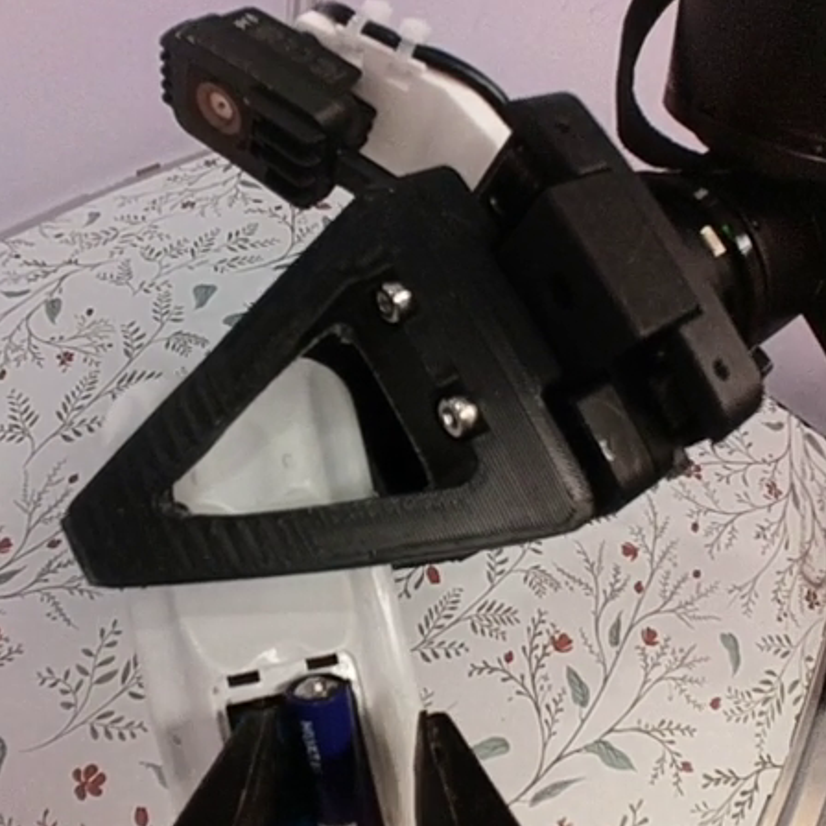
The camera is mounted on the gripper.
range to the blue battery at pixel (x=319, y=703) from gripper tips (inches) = 0.4
